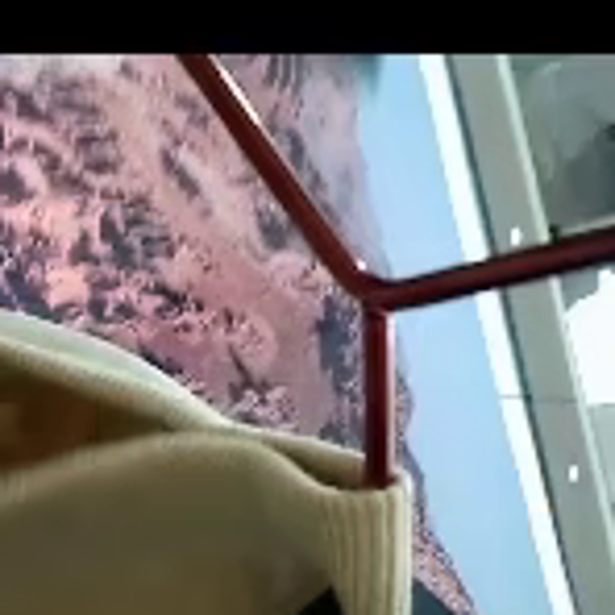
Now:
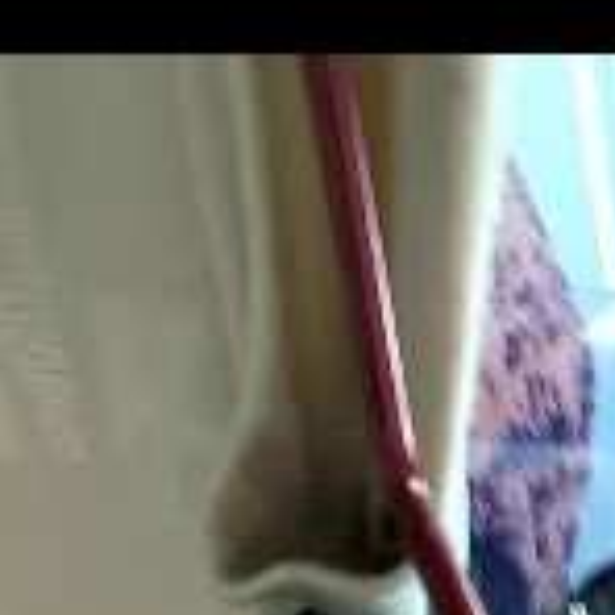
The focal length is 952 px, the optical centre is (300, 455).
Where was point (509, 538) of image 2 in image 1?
out of view
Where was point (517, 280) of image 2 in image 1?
out of view
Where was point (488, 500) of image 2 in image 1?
out of view
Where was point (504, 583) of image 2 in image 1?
out of view
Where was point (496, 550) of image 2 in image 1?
out of view
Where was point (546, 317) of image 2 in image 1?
out of view
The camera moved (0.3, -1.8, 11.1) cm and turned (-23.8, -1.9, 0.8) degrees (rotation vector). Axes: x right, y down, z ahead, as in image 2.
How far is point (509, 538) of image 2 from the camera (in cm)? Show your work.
Same point in image 1: out of view, so can't triangulate
Depth ≈ 61.8 cm
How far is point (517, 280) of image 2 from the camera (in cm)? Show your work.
Same point in image 1: out of view, so can't triangulate
Depth ≈ 59.2 cm
